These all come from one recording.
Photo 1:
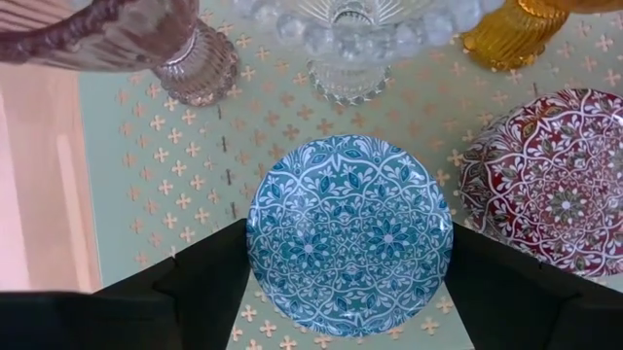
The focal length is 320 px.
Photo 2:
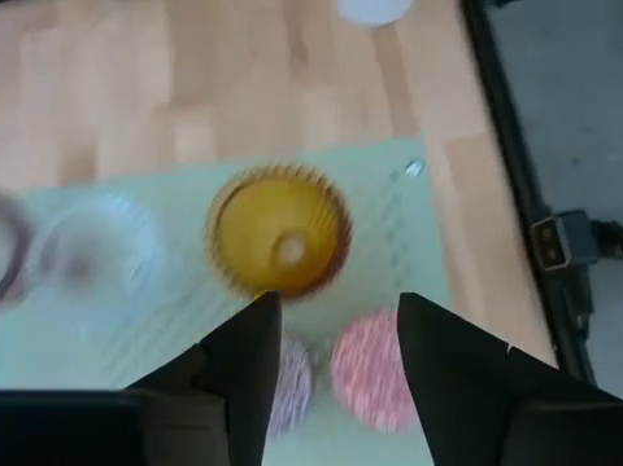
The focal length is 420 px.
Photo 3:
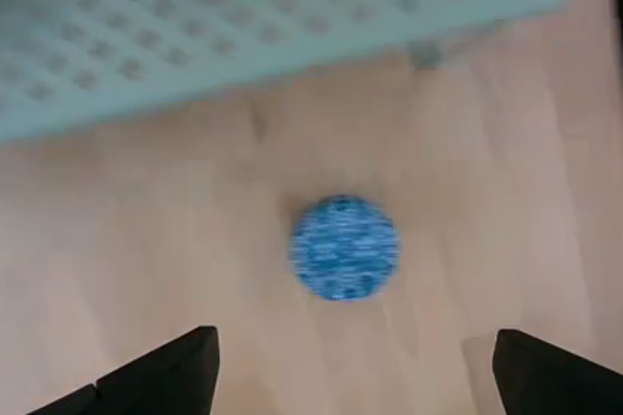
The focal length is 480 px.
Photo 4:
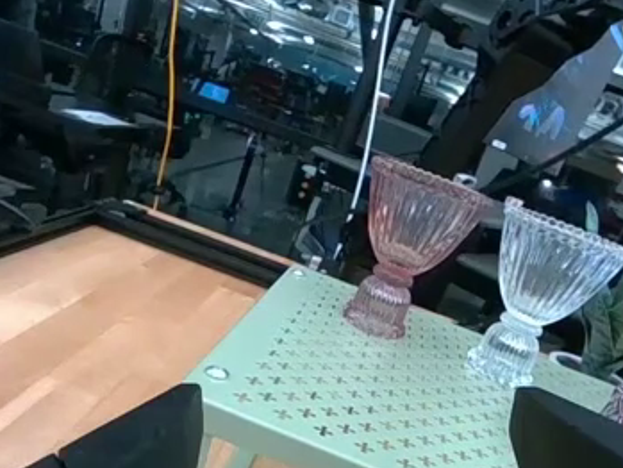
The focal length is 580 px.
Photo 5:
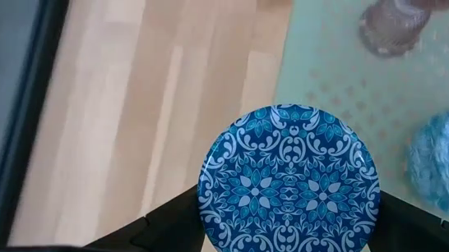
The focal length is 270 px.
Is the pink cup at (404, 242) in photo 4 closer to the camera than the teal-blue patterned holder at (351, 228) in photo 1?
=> no
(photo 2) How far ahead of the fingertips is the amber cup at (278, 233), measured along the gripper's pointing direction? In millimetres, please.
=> 87
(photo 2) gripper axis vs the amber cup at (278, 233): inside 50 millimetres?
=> yes
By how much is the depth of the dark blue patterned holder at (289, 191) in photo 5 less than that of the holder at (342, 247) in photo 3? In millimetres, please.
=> 187
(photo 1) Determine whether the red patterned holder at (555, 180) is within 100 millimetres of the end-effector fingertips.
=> yes
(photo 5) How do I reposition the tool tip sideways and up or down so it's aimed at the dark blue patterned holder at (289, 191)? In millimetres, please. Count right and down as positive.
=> [1, -12]
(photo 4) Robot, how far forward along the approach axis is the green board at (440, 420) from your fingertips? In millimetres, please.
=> 124
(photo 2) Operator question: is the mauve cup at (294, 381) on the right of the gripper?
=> no
